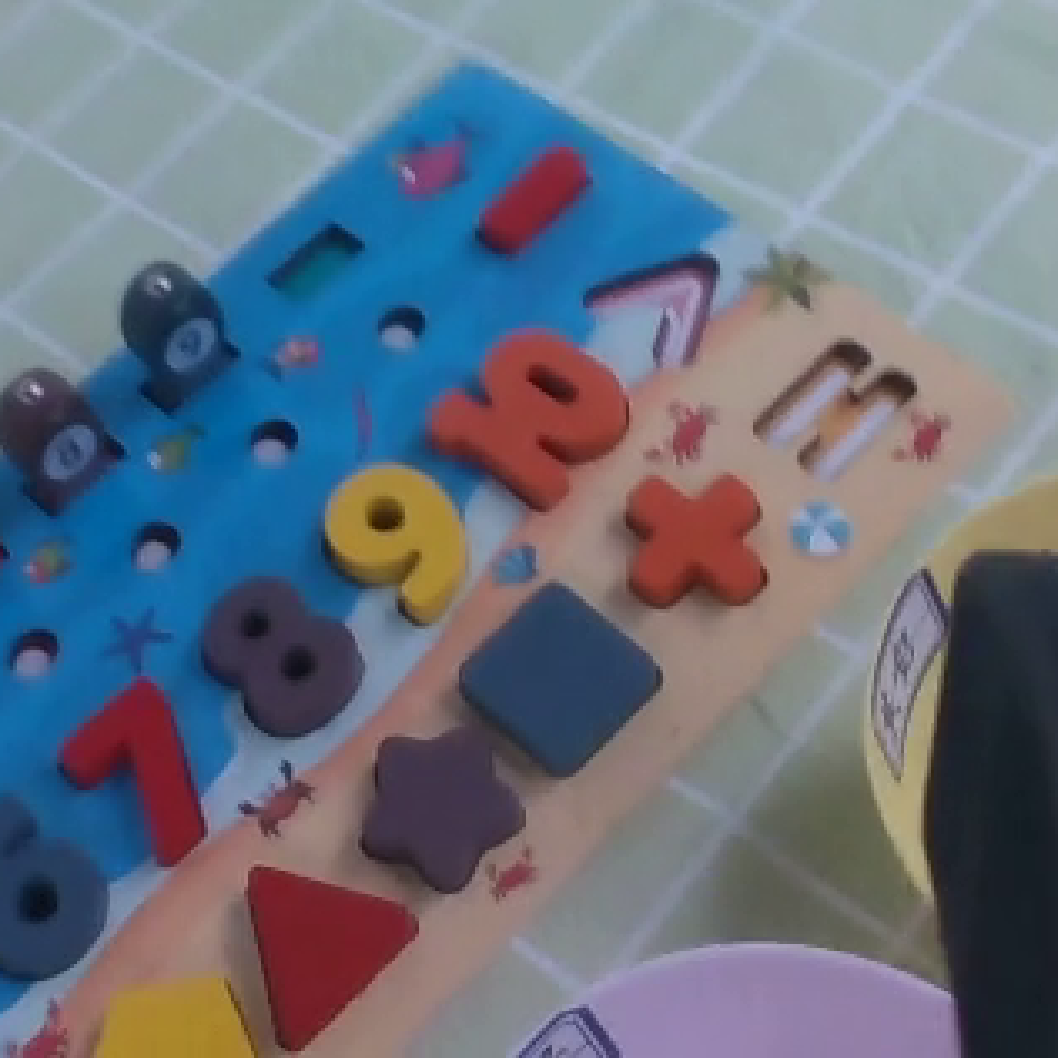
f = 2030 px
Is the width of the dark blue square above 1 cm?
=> yes
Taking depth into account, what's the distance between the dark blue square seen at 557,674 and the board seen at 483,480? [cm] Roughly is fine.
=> 6
